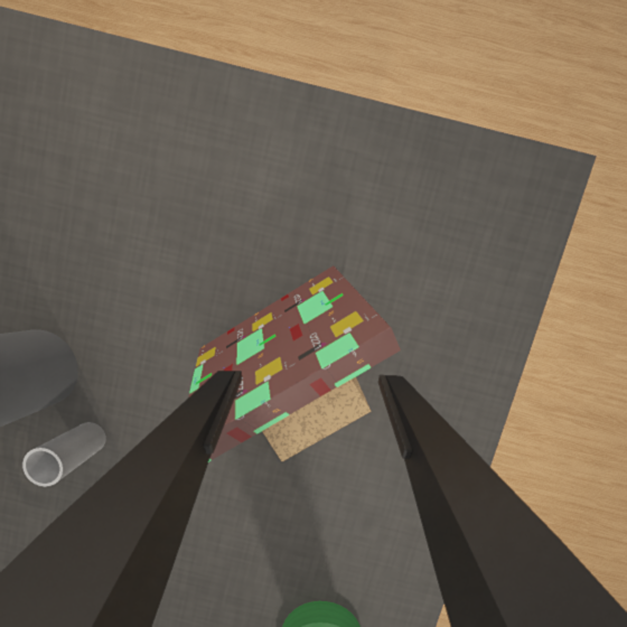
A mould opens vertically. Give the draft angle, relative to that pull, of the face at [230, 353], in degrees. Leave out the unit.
31
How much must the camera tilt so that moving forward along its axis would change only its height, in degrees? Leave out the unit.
5
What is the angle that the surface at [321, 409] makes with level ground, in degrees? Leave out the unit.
0
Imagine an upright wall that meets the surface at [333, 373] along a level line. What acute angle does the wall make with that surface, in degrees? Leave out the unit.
59
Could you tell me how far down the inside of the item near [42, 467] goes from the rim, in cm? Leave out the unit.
3
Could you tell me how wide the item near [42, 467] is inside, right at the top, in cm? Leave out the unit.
3
